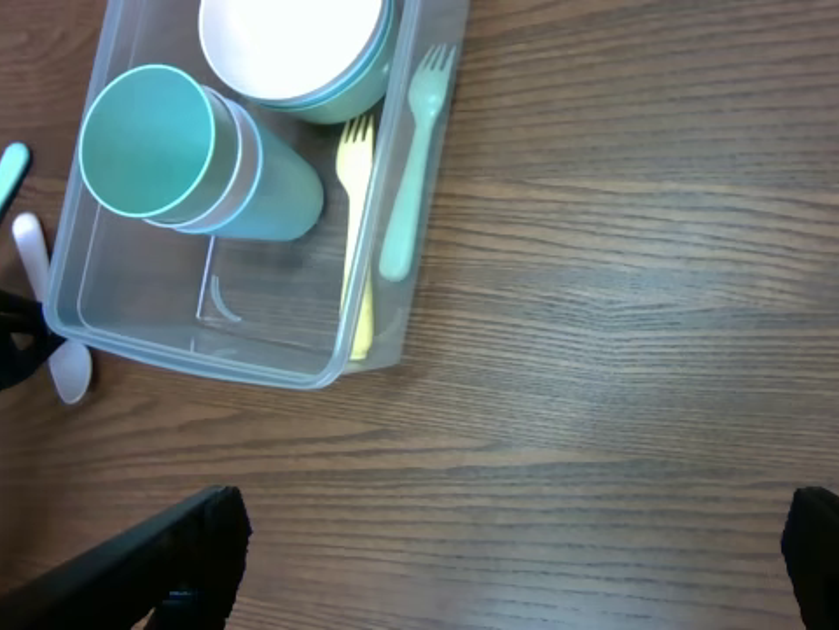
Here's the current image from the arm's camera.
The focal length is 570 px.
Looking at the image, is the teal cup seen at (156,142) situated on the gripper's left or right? My answer: left.
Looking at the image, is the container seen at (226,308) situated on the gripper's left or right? My answer: left.
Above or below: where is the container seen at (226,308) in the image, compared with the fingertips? The container seen at (226,308) appears above the fingertips in the image.
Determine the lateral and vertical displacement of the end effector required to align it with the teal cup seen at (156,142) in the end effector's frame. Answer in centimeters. To center the teal cup seen at (156,142) on the tool axis, the gripper moves 19.3 centimeters left and 2.8 centimeters up.
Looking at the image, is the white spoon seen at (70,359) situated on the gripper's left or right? My answer: left.
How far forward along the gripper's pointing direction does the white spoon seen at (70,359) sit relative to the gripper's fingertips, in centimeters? The white spoon seen at (70,359): 28.5 centimeters.
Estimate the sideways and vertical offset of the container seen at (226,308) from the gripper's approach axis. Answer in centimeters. It's 19.9 centimeters left and 9.1 centimeters down in the gripper's frame.
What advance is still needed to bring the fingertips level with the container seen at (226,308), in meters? 0.288 meters or so.
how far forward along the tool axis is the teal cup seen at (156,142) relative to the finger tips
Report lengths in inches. About 9.6 inches along the axis.
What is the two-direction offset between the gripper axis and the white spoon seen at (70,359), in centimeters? Go 32.1 centimeters left and 13.1 centimeters down.
